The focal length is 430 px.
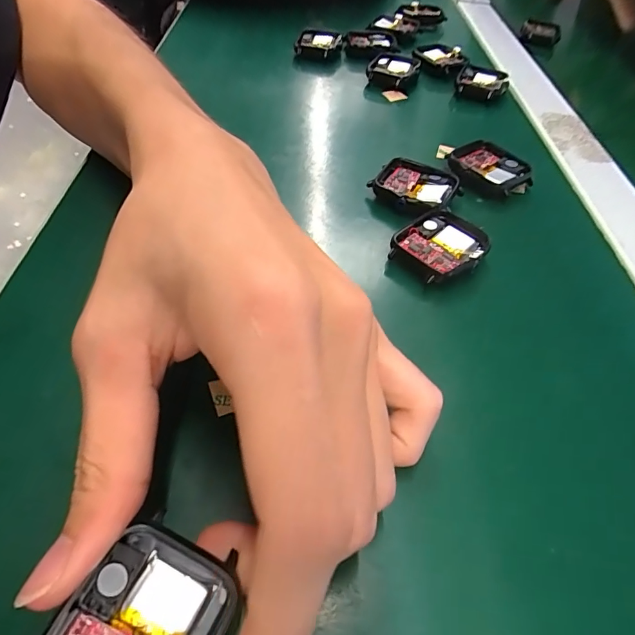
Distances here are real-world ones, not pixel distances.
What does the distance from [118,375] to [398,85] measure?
0.310 metres

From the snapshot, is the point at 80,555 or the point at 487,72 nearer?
the point at 80,555

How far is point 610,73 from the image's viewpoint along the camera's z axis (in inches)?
46.52

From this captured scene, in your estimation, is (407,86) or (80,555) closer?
(80,555)

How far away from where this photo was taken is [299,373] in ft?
0.290

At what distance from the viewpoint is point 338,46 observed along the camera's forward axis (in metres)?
0.370

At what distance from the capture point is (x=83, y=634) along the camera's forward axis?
3.98 inches

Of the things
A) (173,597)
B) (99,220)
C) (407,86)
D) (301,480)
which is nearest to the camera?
(301,480)

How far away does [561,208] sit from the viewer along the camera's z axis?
248 mm

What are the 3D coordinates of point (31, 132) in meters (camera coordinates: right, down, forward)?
(-1.121, -0.722, 1.669)

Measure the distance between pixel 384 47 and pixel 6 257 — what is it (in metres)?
1.280

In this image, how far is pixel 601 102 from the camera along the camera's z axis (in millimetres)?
1273

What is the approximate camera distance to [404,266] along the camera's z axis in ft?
0.669

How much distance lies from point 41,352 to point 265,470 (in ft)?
0.423

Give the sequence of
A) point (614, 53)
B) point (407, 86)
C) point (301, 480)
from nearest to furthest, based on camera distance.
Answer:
point (301, 480) < point (407, 86) < point (614, 53)

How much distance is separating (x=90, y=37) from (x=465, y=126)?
26.8cm

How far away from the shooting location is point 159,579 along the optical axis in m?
0.107

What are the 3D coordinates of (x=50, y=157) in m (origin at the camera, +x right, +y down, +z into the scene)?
(-1.045, -0.626, 1.668)

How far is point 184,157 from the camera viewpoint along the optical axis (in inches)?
5.68

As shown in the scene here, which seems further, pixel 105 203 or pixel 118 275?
pixel 105 203

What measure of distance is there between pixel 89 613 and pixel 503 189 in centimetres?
25.8

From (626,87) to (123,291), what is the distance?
5.217ft

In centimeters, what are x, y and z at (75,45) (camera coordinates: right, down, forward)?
(-12.2, -13.7, 21.5)
